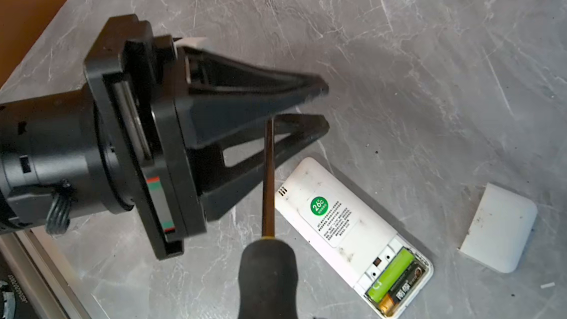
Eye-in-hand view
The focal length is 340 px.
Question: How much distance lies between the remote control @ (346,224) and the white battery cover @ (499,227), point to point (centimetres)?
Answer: approx. 10.6 cm

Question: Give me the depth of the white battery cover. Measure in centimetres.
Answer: approx. 23.8 cm

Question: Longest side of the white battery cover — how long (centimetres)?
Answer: approx. 5.3 cm

